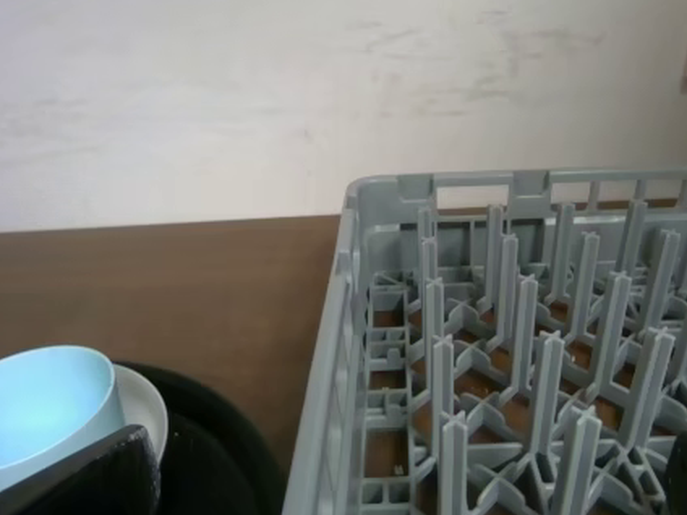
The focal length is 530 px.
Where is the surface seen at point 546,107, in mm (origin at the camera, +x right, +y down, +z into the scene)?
(229, -169, 571)

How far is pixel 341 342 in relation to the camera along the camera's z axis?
0.26 m

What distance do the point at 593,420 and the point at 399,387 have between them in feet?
0.54

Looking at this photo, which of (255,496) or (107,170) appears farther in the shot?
(107,170)

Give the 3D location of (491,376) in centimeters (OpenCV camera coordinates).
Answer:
(9.9, 7.9, 34.1)

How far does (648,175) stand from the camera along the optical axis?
414 mm

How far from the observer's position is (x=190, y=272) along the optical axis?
0.54 m

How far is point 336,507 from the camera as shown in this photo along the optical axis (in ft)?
0.67

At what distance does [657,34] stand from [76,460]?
64.2 centimetres

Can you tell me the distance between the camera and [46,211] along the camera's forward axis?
657 mm

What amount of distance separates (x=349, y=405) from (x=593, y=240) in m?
0.21

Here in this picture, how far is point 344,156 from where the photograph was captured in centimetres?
60.9

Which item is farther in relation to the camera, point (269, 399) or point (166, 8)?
point (166, 8)

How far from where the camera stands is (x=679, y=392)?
0.30 m

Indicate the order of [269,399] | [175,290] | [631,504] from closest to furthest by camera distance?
[631,504], [269,399], [175,290]

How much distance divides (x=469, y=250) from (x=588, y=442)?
0.27 m

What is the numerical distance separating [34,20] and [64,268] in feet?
0.82

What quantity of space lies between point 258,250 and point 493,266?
27.0 cm

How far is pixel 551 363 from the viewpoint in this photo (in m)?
0.25

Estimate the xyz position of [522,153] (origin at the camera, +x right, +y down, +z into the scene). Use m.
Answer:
(0.209, -0.122, 0.596)

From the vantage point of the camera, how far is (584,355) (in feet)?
1.17

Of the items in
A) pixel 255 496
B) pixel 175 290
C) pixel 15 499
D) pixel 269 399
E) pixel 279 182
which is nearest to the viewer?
pixel 15 499

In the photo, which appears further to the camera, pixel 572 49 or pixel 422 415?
pixel 572 49
